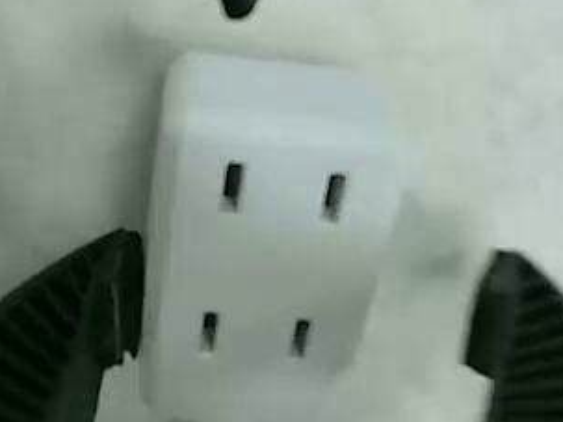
the white socket block at pixel <270, 242> distance to camera ... 13.1 cm
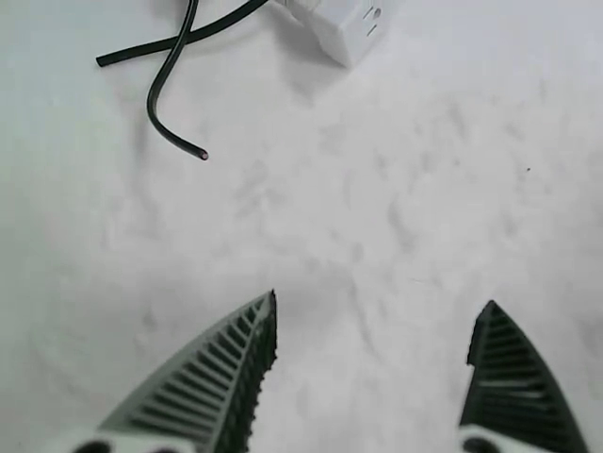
the white socket at pixel <344, 24> distance to camera ... 17.9 cm
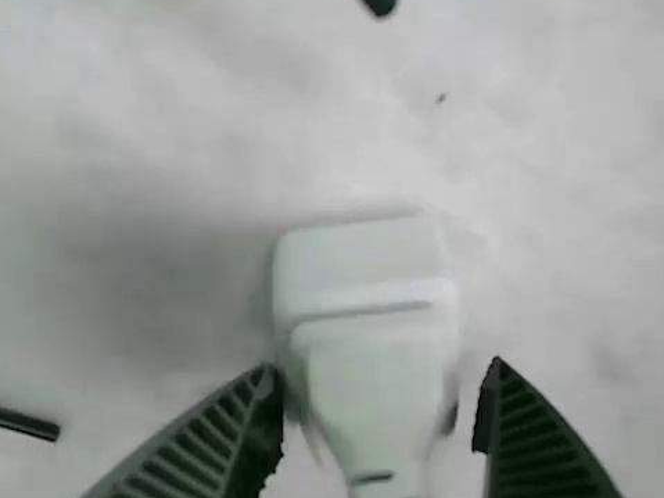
the spot at pixel <284, 15> distance to camera ... 9.2 cm
